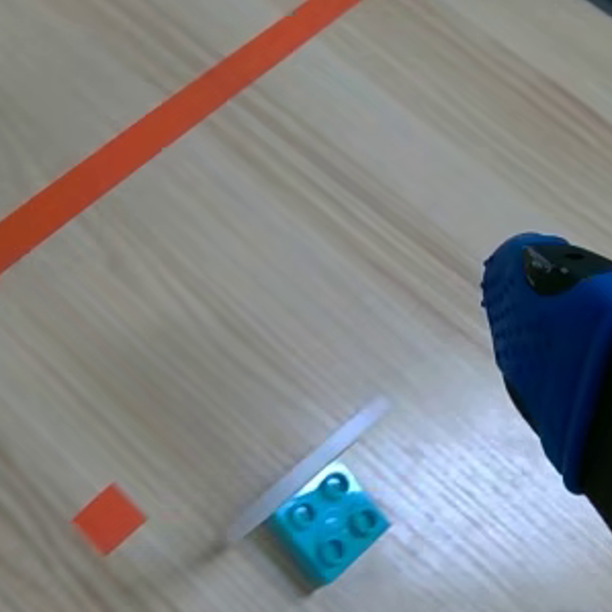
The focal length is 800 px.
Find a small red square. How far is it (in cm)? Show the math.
Pixel: (109, 520)
Opposite edges: (89, 538), (129, 501)
Size in the image = sqrt((129 - 89)**2 + (538 - 501)**2) = 54 px
Real size ~ 1.9 cm
Depth = focal length * real size / size in the image = 800 * 1.9 / 54 = 28.1 cm
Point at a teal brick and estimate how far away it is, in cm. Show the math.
Pixel: (330, 520)
Opposite edges: (290, 557), (365, 493)
Size in the image = sqrt((365 - 290)**2 + (557 - 493)**2) = 99 px
Real size ~ 3.5 cm
Depth = focal length * real size / size in the image = 800 * 3.5 / 99 = 28.3 cm
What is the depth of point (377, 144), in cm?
40.3
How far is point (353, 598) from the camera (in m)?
0.298
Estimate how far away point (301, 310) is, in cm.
35.1
